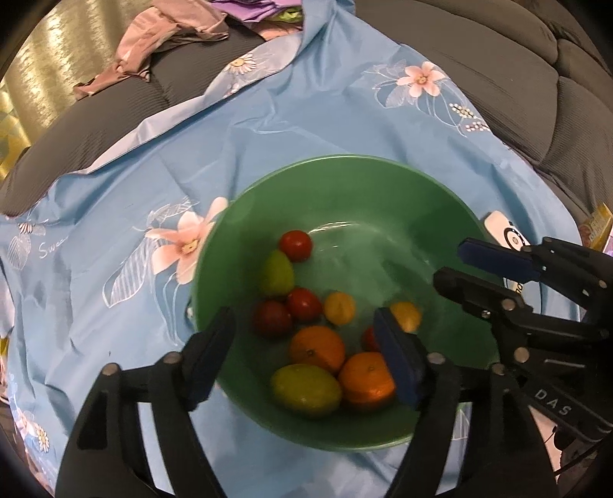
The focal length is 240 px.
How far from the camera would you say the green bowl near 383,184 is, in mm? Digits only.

188

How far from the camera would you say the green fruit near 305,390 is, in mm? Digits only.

111

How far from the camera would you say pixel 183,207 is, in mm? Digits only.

253

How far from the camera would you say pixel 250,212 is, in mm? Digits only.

176

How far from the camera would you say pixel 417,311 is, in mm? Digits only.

167

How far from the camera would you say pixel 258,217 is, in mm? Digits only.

184

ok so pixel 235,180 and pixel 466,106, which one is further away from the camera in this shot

pixel 466,106

